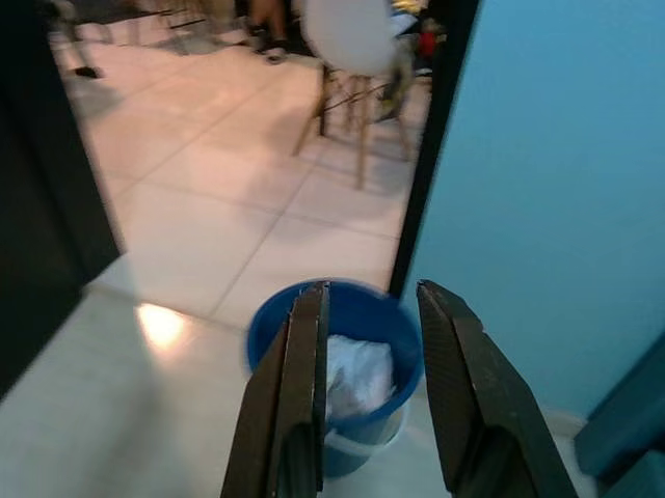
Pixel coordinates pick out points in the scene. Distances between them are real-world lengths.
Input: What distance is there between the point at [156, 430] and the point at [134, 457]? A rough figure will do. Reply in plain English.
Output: 6 centimetres or so.
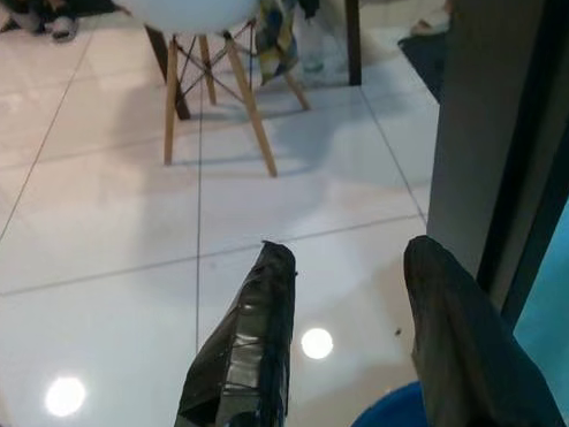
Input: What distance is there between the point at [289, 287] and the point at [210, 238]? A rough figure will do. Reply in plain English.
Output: 107 centimetres or so.
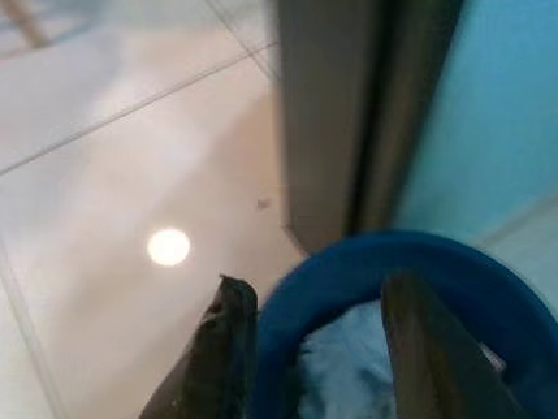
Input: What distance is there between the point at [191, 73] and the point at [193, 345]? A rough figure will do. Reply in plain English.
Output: 94 centimetres or so.
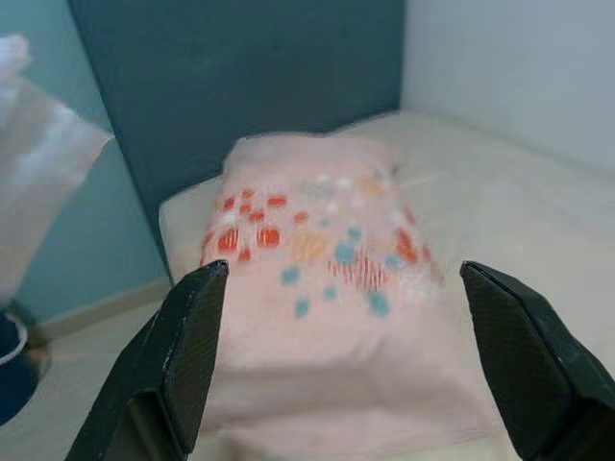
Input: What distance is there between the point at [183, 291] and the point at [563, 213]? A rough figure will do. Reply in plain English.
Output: 83 centimetres or so.
